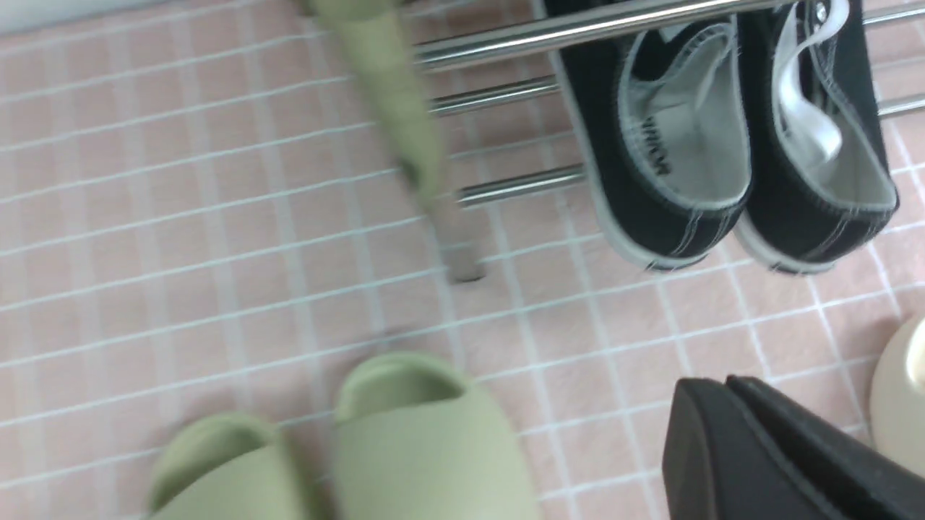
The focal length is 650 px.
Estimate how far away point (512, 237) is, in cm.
45.5
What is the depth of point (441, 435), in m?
0.369
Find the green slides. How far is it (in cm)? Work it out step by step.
Position in the image: (405, 440)
Edges: (335, 435), (517, 435)
Span in the image = 517 - 335 = 182 px
Physical span ~ 11.0 cm
Distance from the camera = focal length * physical span / span in the image = 650 * 11.0 / 182 = 39.3 cm
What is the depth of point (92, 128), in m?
0.496
